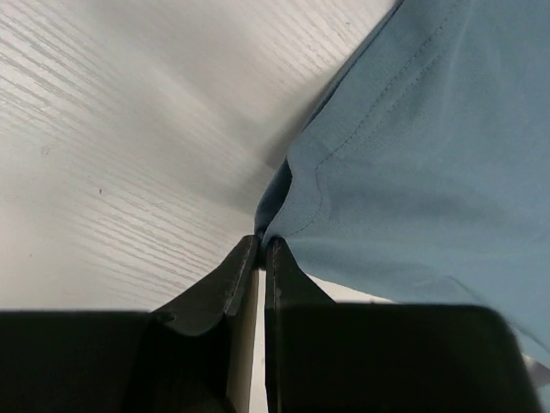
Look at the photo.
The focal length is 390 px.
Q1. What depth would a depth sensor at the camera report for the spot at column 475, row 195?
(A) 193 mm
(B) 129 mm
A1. (A) 193 mm

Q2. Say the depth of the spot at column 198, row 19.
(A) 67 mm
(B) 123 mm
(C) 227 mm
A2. (B) 123 mm

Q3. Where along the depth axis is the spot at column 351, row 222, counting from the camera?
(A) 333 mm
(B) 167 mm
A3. (B) 167 mm

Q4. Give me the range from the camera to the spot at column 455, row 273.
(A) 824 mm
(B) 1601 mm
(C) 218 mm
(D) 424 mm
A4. (C) 218 mm

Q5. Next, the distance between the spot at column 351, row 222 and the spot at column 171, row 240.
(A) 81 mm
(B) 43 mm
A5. (A) 81 mm

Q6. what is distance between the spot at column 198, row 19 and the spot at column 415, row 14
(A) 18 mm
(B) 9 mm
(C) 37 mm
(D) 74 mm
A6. (D) 74 mm

